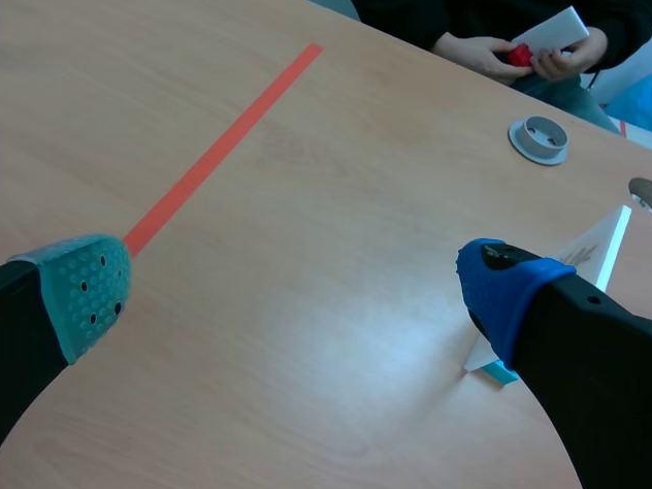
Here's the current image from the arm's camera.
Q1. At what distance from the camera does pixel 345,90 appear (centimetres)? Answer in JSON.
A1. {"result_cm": 51.9}

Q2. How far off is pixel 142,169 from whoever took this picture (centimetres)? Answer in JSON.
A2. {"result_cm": 40.6}

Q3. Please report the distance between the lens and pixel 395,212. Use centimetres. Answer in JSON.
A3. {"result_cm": 42.8}

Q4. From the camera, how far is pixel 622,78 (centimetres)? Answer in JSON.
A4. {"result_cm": 127.0}

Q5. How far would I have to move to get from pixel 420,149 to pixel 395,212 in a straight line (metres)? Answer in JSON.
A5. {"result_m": 0.106}

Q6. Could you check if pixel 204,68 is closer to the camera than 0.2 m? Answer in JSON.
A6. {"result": false}

